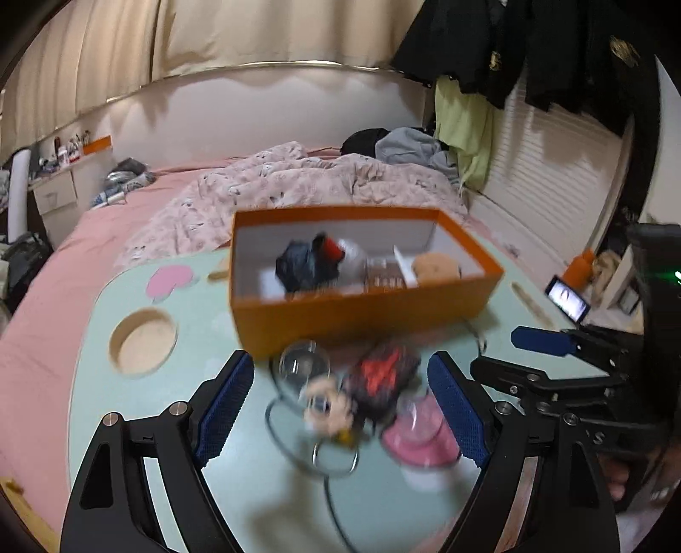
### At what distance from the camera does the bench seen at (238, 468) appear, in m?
0.130m.

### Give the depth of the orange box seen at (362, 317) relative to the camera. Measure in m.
0.191m.

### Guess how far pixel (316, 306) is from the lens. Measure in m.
0.167m.

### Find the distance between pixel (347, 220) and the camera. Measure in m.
0.276m.

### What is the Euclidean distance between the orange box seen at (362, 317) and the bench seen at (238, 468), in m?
0.139m.

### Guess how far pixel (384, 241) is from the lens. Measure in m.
0.307m.

